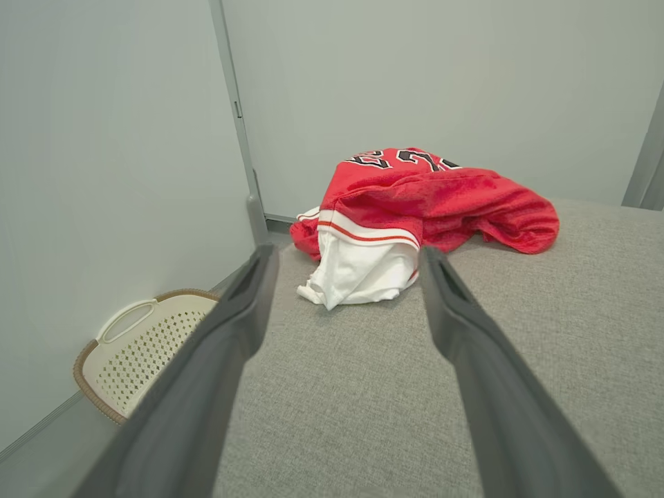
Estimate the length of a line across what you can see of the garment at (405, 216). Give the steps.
Real span ≈ 25.3 cm
Edge pixels: (299, 250), (514, 182)
Span in pixels = √((514 - 299)² + (250 - 182)²) = 225 px
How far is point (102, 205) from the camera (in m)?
0.537
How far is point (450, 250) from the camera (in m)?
0.349
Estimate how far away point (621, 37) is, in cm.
56.7
